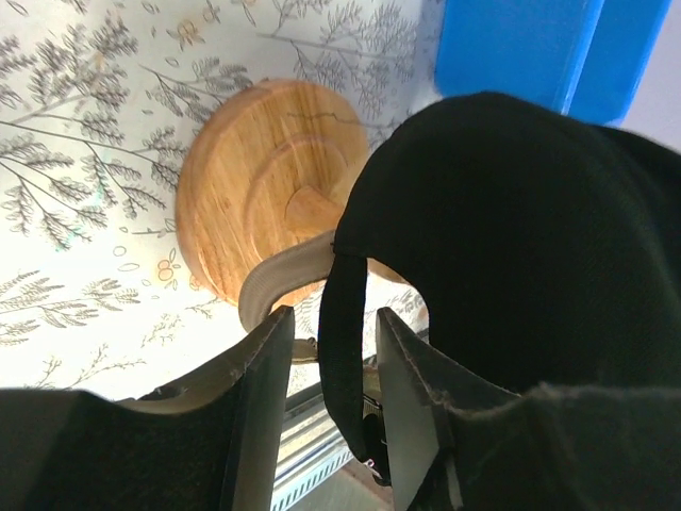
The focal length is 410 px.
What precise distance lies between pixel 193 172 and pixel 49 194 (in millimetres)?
64

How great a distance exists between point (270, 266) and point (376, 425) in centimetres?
8.0

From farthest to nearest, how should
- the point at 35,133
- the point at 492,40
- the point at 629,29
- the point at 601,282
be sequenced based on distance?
the point at 629,29 → the point at 492,40 → the point at 35,133 → the point at 601,282

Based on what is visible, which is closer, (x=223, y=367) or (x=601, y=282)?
(x=223, y=367)

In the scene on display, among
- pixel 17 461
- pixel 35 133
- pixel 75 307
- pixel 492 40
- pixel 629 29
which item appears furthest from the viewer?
pixel 629 29

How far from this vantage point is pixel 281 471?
0.43 metres

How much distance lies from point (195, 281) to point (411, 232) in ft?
0.51

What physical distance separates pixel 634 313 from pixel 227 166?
0.628 ft

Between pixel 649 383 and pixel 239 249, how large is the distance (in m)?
0.20

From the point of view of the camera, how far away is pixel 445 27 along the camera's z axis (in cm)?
35.6

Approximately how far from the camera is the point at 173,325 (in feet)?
0.85

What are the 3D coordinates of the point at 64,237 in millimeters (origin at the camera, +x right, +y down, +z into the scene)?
(-130, -11, 191)

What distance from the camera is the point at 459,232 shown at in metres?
0.16

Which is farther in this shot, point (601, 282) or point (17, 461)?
point (601, 282)

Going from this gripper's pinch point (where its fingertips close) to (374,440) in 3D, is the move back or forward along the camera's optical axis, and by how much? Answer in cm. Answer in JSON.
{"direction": "forward", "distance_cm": 2.4}

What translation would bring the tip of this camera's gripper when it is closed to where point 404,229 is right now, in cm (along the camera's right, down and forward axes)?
(2.8, -3.1, 1.0)

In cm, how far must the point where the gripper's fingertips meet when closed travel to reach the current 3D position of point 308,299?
21.3

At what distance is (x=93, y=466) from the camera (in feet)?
0.12

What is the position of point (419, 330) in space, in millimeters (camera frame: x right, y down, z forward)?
(109, 98, 588)

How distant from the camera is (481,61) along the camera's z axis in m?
0.34

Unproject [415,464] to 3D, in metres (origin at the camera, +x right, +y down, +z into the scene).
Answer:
(0.013, 0.037, 0.074)

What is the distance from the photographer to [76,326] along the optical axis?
211mm

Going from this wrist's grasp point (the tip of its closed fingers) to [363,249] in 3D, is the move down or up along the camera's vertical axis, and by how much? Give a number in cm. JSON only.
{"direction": "up", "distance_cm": 2.3}

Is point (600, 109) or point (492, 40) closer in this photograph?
point (492, 40)

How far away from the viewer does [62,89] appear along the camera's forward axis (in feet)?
0.56

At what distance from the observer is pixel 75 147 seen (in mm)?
182

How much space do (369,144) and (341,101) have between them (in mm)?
86
